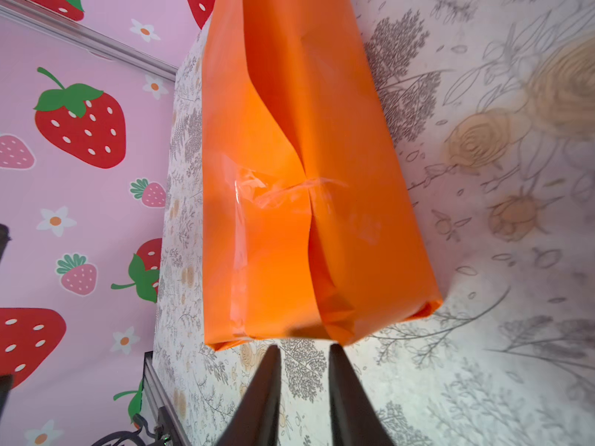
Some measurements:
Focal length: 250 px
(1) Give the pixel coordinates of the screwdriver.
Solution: I don't see the screwdriver anywhere in the frame.
(2) Does this frame include the paper?
Solution: Yes.
(3) Quick one: point (148, 315) nearer the lens than point (312, 234)?
Solution: No.
